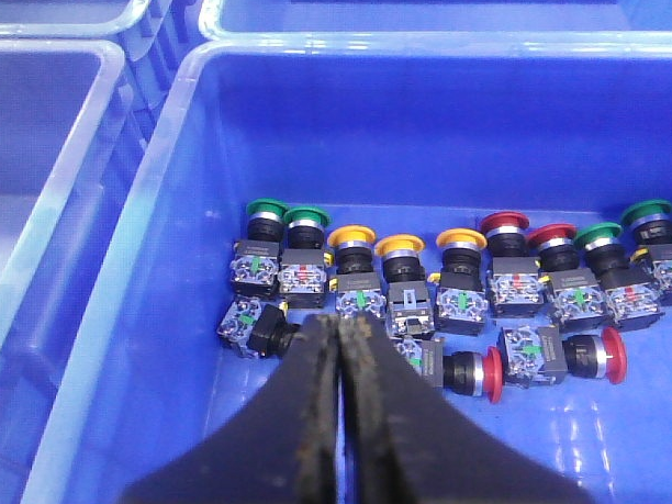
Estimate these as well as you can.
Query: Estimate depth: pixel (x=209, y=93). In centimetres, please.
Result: Around 34.7 centimetres.
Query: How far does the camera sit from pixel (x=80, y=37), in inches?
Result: Looks like 14.0 inches.
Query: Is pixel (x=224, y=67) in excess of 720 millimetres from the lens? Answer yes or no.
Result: no
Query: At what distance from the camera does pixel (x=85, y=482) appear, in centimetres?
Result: 22.2 centimetres from the camera.
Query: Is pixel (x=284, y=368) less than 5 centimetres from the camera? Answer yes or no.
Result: no
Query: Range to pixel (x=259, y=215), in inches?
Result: It's roughly 16.7 inches from the lens.
